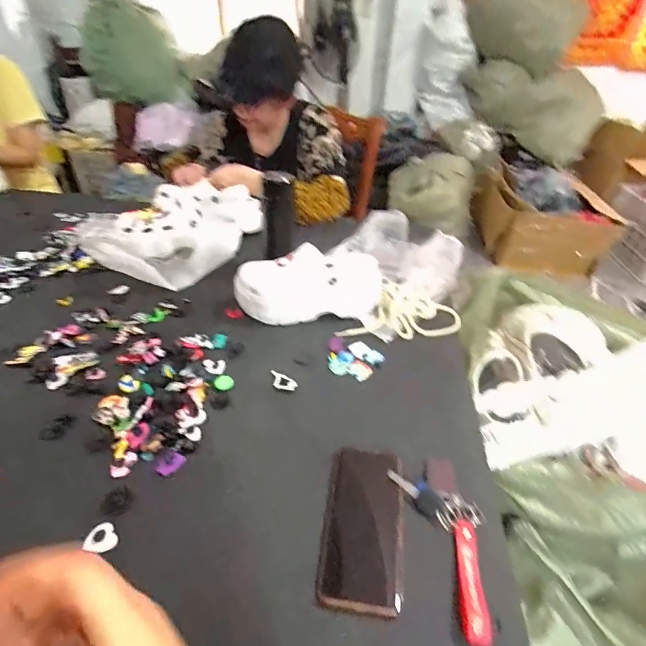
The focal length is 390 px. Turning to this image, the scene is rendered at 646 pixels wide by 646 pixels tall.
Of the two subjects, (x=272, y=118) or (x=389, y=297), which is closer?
(x=389, y=297)

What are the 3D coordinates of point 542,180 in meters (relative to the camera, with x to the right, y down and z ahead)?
(1.347, -0.878, 2.405)

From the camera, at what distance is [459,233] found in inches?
102.55

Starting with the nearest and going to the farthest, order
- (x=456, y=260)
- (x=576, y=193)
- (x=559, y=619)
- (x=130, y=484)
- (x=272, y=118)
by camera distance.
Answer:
(x=130, y=484)
(x=559, y=619)
(x=456, y=260)
(x=272, y=118)
(x=576, y=193)

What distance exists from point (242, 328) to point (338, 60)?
237.6cm

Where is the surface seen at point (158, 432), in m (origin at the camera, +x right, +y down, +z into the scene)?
(-0.200, 0.132, 0.475)

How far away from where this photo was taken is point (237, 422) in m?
0.504

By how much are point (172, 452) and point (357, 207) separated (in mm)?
1328

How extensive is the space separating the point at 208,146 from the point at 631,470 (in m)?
1.213

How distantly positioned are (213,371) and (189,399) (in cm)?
6.6

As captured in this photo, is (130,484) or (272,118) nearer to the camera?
(130,484)

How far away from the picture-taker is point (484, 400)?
57.6 centimetres

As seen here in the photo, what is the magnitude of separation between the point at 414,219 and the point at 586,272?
105.5 centimetres

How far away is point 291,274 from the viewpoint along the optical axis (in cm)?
64.7

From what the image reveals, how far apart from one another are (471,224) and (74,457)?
2.647 metres

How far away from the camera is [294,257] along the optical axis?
64.7 cm

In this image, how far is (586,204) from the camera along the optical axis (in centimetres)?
220.5

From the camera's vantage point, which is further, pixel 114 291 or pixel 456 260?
pixel 456 260

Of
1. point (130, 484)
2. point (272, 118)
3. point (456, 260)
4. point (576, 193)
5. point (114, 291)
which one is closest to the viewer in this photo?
point (130, 484)

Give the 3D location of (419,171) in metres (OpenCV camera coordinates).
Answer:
(0.603, -0.949, 2.450)

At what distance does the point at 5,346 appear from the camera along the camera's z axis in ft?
1.989

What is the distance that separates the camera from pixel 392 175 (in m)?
2.570

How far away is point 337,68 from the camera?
2.301m
